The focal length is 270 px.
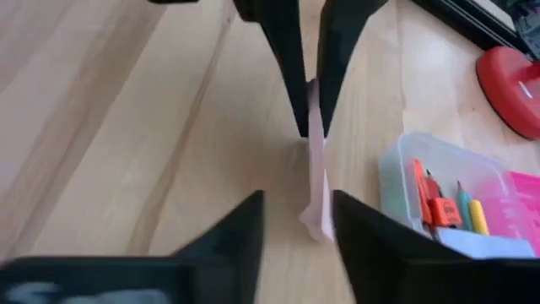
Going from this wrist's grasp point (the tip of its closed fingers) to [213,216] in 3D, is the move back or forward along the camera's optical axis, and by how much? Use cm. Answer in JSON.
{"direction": "forward", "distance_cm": 4.9}

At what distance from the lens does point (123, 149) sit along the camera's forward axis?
0.494 feet

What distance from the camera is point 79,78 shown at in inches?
6.08

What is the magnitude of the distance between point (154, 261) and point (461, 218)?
0.288 m

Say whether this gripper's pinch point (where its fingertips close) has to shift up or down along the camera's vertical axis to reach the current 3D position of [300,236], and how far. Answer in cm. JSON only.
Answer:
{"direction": "down", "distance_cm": 3.6}

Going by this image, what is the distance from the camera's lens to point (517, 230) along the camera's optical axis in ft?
0.760

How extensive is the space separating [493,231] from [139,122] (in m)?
0.300

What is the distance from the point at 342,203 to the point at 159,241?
0.100 metres

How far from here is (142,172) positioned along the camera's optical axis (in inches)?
5.93

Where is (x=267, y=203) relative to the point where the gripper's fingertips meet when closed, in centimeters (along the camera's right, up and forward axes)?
(-1.3, -1.4, 6.7)

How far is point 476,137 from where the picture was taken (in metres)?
0.322

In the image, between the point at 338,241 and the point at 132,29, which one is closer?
the point at 338,241

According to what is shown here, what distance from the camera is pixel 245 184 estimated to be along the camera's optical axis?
0.174 metres

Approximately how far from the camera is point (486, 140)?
32.9 cm

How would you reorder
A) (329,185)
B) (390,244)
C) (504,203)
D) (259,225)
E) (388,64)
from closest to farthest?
(390,244)
(259,225)
(329,185)
(504,203)
(388,64)

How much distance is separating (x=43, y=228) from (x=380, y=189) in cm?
21.8

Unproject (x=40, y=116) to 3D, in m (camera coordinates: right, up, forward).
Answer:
(-0.118, 0.018, 0.139)

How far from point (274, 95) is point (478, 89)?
32.4 cm

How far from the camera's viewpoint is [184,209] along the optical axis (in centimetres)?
15.3

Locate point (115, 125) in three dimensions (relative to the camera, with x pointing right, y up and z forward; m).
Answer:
(-0.088, 0.015, 0.153)

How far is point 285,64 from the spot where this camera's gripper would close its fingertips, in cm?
6.5

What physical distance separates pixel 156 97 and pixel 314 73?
0.434 ft

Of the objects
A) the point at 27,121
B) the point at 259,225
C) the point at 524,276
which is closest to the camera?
the point at 524,276

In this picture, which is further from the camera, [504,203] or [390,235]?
[504,203]

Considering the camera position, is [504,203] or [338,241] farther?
[504,203]

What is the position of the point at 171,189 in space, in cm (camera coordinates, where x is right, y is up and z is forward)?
(-5.6, -2.1, 15.4)

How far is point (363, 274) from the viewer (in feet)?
0.257
